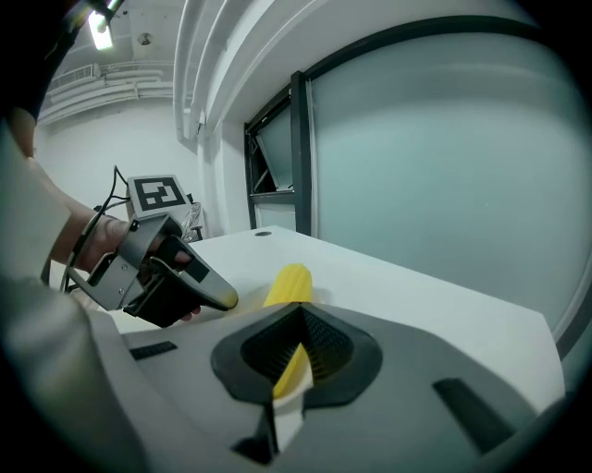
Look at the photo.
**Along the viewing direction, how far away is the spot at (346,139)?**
About 66.2 centimeters.

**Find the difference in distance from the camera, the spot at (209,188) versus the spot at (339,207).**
by 90.9 centimeters

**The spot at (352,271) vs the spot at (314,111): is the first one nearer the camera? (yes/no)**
Yes.

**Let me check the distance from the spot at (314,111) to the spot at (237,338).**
It comes to 111.6 centimeters.

